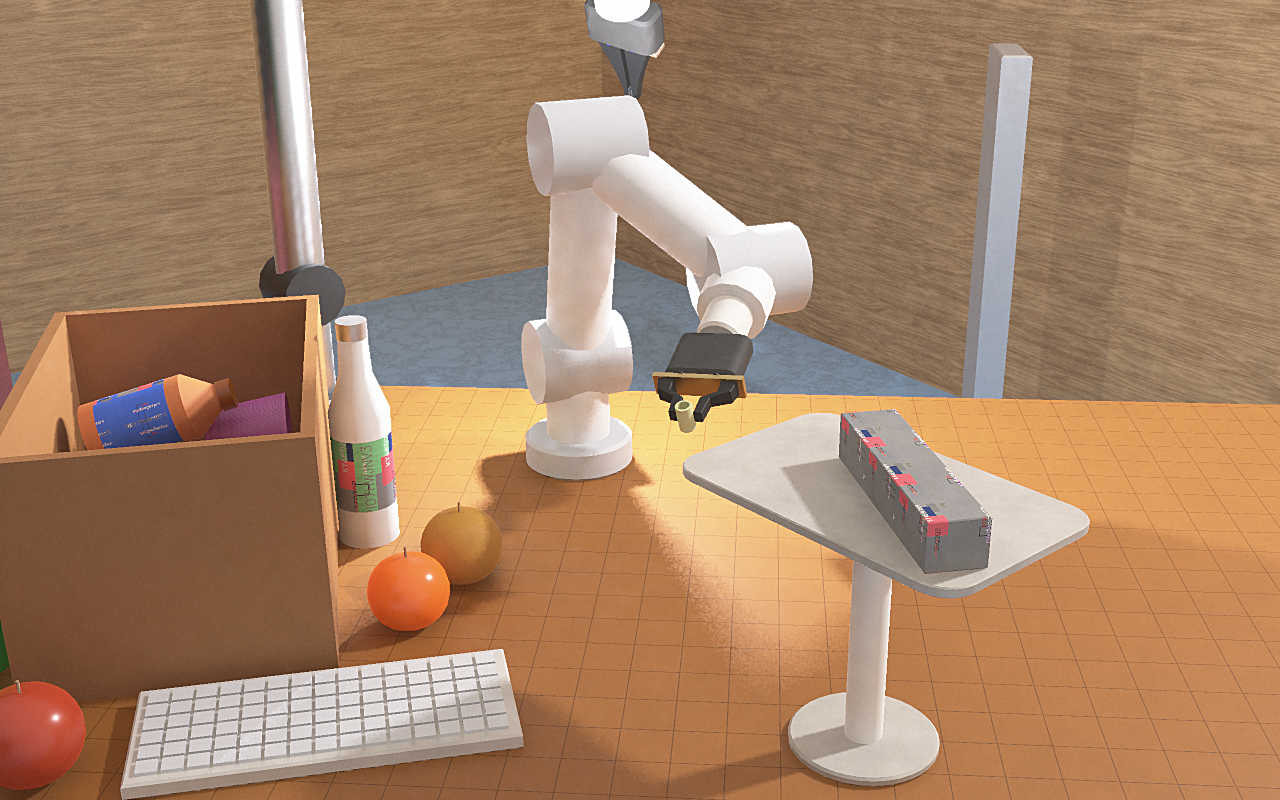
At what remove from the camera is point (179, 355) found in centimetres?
148.3

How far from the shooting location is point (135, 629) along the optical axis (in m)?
1.185

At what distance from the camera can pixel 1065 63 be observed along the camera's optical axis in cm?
355.8

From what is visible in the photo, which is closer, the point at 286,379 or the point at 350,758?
the point at 350,758

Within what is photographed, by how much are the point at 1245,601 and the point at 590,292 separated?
2.307 ft

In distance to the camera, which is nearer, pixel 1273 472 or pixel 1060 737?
pixel 1060 737

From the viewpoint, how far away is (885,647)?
1094mm

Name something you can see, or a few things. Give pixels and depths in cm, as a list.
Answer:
- bottle (155, 413): 136.6 cm
- cap (685, 416): 129.2 cm

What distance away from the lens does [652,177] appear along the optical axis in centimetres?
142.6

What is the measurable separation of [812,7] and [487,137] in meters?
1.342

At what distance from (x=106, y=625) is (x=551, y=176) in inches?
22.96

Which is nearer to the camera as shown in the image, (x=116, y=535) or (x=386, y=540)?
(x=116, y=535)

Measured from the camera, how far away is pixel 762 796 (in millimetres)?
1074

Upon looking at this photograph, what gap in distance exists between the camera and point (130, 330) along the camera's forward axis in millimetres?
1464

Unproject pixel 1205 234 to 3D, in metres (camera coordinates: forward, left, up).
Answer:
(3.340, -1.309, 0.383)

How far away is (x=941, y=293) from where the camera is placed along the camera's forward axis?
4085 millimetres

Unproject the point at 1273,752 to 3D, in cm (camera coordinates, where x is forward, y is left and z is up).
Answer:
(111.8, -49.1, -27.3)

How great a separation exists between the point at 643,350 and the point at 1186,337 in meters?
1.675
